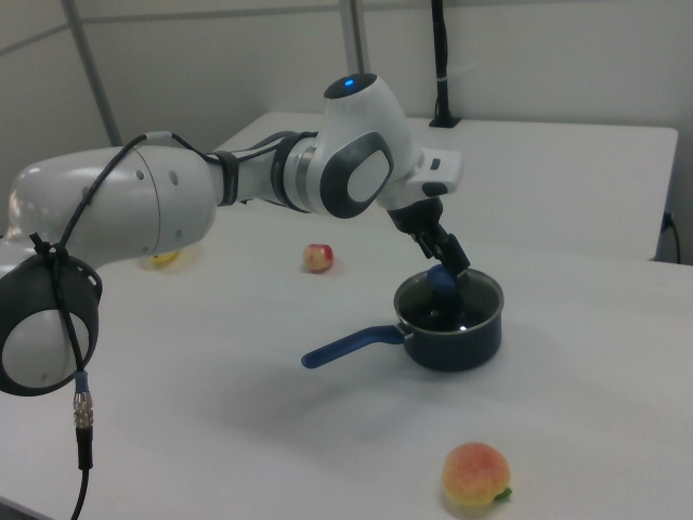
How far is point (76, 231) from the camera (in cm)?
57.3
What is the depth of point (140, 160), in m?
0.61
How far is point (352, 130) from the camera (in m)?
0.78
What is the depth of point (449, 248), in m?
0.90
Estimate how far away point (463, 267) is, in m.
0.92
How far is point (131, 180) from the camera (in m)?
0.60
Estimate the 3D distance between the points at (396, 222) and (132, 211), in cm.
41.6
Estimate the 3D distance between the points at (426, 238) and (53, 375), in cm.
55.3
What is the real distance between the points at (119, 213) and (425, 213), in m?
0.44
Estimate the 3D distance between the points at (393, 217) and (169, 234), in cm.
37.1
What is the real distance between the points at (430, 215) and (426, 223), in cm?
1.3
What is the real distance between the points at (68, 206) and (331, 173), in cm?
30.1
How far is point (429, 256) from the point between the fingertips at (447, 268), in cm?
4.4
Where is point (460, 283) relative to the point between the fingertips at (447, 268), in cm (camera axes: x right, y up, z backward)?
1.2, -2.2, 4.6
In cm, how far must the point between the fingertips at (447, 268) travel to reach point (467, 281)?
5.7
